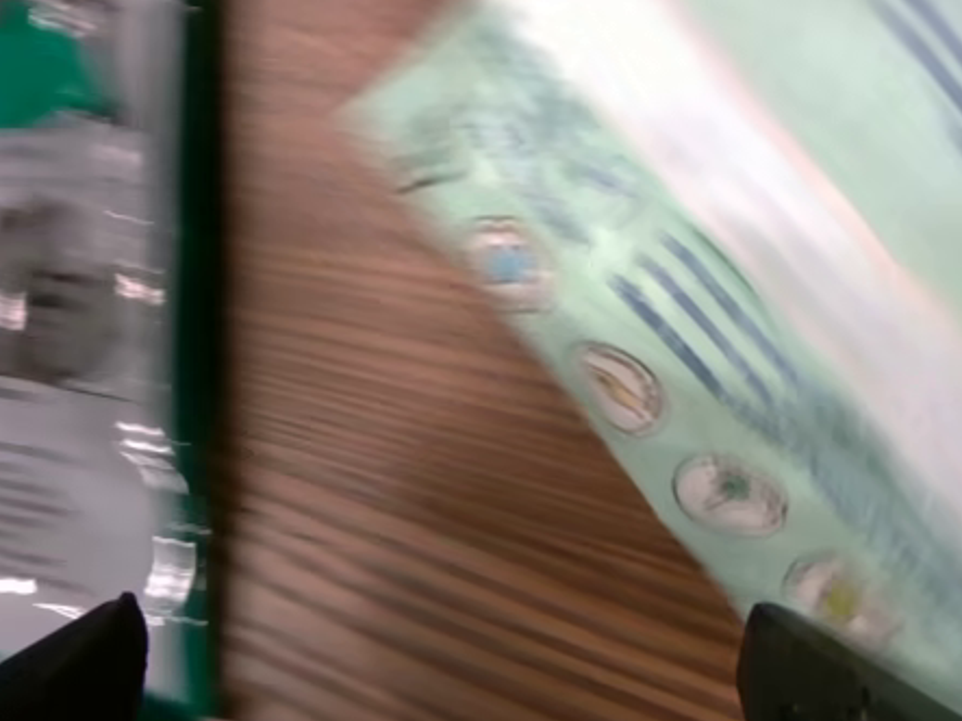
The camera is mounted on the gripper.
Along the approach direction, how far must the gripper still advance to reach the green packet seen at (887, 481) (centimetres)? 0.7 cm
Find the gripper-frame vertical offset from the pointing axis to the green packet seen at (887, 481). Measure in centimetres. up: 2.0 cm
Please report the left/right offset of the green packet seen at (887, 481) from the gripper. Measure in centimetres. right: 5.9 cm
